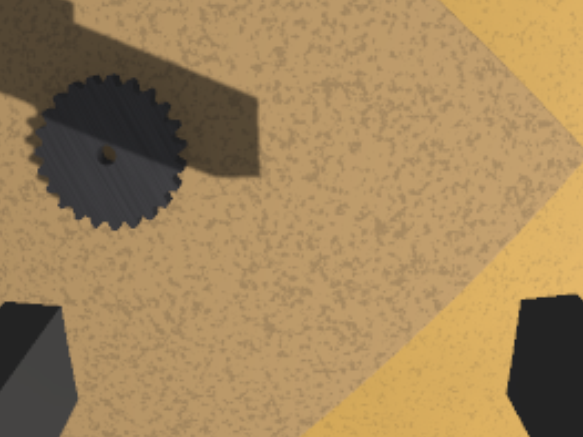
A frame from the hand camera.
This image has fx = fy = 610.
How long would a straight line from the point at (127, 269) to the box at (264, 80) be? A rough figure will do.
8 centimeters.

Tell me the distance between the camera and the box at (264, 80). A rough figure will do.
19 centimeters.

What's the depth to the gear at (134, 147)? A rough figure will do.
19 centimeters.

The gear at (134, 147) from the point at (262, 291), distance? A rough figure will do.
7 centimeters.

